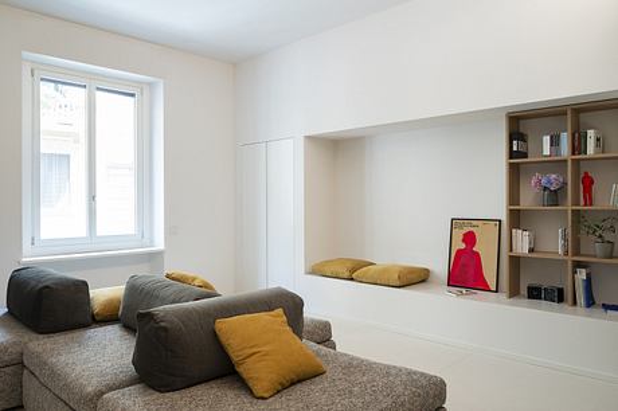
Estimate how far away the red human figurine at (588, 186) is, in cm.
372.5
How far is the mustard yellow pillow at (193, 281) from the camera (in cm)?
312.1
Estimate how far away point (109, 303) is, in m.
3.11
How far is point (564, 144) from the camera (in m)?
3.69
